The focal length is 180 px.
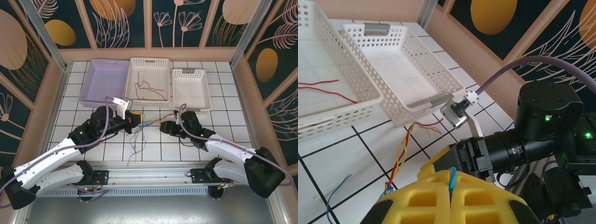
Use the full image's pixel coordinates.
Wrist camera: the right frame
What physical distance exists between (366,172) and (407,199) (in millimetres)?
307

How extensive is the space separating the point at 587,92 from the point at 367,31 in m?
0.681

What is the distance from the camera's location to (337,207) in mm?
283

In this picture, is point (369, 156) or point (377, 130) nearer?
point (369, 156)

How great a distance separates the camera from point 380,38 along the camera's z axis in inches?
21.28

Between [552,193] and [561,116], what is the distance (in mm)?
249

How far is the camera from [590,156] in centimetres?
21.7

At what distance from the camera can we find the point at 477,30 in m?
0.724

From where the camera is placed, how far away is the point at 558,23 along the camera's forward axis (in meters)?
0.562

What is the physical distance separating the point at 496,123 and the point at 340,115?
0.467 meters

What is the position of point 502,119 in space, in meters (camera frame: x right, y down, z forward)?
(0.200, 0.023, 0.650)

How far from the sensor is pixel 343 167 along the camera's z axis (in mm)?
322

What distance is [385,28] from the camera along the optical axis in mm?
530

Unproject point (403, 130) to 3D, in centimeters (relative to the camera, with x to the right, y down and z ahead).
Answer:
(-9.9, 4.0, 43.0)

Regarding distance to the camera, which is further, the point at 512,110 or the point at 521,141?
the point at 512,110

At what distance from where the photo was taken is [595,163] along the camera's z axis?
0.220m

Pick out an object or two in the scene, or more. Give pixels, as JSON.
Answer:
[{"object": "cables", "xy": [403, 151]}]

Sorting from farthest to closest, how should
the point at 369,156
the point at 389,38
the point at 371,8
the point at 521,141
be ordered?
the point at 371,8 > the point at 389,38 > the point at 369,156 > the point at 521,141
